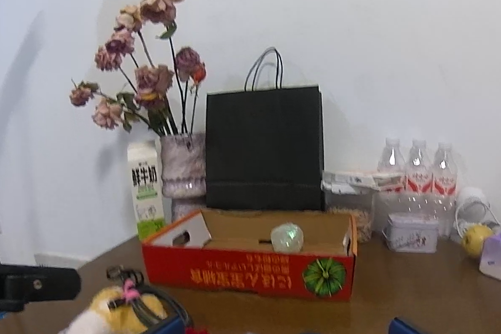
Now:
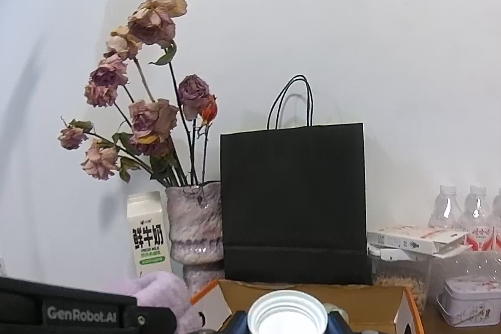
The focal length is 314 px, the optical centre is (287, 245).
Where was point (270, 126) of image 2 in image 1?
[247, 88]
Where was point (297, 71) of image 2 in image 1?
[271, 44]
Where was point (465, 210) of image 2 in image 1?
[409, 160]
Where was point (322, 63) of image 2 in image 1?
[292, 38]
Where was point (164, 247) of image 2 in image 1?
[157, 185]
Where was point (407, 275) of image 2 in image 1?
[355, 207]
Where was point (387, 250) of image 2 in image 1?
[337, 184]
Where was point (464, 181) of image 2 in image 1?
[408, 137]
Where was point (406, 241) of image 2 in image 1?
[352, 177]
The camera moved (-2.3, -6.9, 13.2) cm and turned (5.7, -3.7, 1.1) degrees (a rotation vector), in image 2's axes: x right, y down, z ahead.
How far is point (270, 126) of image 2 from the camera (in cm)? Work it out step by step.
Match in image 1: (247, 88)
Lens distortion: too large to triangulate
Depth ≈ 59.5 cm
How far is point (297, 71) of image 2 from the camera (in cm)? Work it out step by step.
Match in image 1: (271, 44)
Lens distortion: too large to triangulate
Depth ≈ 55.1 cm
